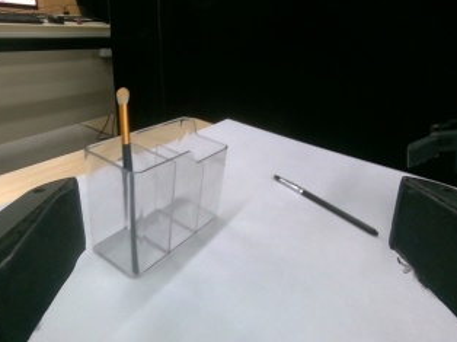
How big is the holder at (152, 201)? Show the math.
Physical size ≈ 12.0 cm
Opposite edges: (153, 126), (165, 255)
Size in the image = √((165 - 153)² + (255 - 126)²) = 130 px
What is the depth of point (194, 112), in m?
1.555
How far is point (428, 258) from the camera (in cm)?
7.8
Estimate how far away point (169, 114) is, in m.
1.655
